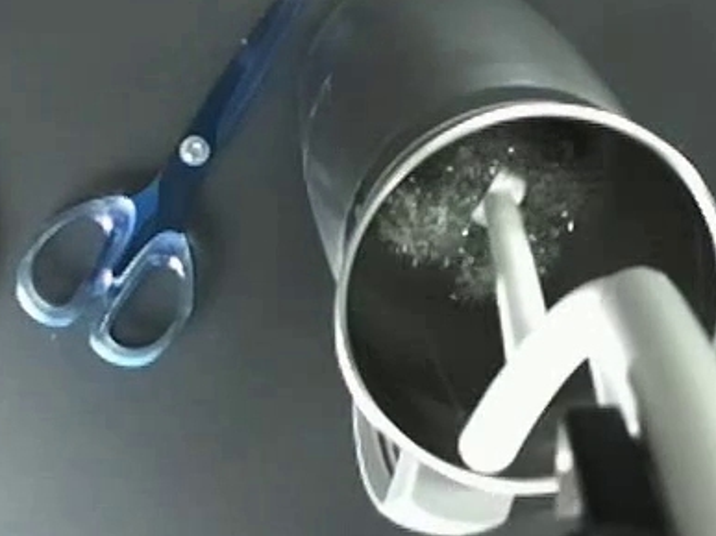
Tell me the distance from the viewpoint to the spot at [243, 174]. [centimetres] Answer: It's about 50.8 cm away.
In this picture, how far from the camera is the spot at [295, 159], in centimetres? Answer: The spot at [295, 159] sits about 50.7 cm away.
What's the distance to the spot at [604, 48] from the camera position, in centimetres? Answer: It's about 49.9 cm away.
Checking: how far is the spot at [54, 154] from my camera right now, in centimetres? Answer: Maybe 50.2 cm.
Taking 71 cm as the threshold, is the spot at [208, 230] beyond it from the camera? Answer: no
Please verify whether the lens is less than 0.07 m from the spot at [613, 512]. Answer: no
